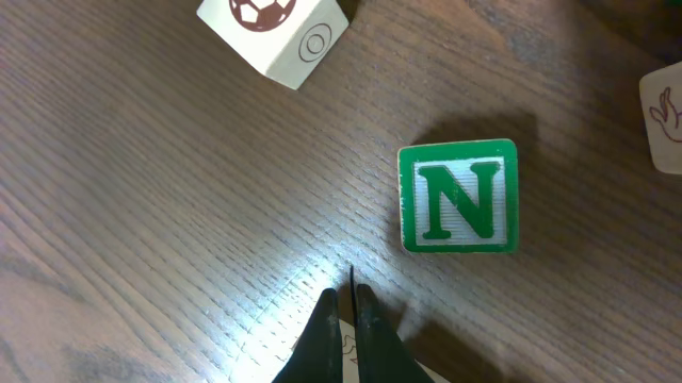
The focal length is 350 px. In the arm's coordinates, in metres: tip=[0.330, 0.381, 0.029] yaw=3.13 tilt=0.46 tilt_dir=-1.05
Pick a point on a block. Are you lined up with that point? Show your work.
Block: pixel (662, 83)
Spot straight below the gripper: (360, 280)
Offset right in the picture: about 0.084 m
Offset up in the picture: about 0.064 m
Picture right, in the arm's axes = (cos(yaw), sin(yaw)) = (cos(3.13), sin(3.13)) = (-1.000, 0.012)
Picture up, in the arm's axes = (-sin(yaw), cos(yaw)) = (-0.012, -1.000)
Move = offset right * picture right + offset up * picture up = 0.084 * (-1.000, 0.012) + 0.064 * (-0.012, -1.000) = (-0.085, -0.063) m
Target = tip + move = (0.330, 0.381) + (-0.085, -0.063) = (0.245, 0.318) m
Length of the move = sqrt((-0.085)^2 + (-0.063)^2) = 0.106 m
Lined up (within 0.02 m)? 0.106 >= 0.02, so no
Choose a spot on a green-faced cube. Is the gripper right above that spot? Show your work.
Green-faced cube: pixel (458, 175)
Spot straight below the gripper: (360, 280)
Offset right in the picture: about 0.032 m
Offset up in the picture: about 0.039 m
Picture right, in the arm's axes = (cos(yaw), sin(yaw)) = (cos(3.13), sin(3.13)) = (-1.000, 0.012)
Picture up, in the arm's axes = (-sin(yaw), cos(yaw)) = (-0.012, -1.000)
Move = offset right * picture right + offset up * picture up = 0.032 * (-1.000, 0.012) + 0.039 * (-0.012, -1.000) = (-0.032, -0.039) m
Target = tip + move = (0.330, 0.381) + (-0.032, -0.039) = (0.298, 0.342) m
Length of the move = sqrt((-0.032)^2 + (-0.039)^2) = 0.050 m
Lined up (within 0.02 m)? 0.050 >= 0.02, so no
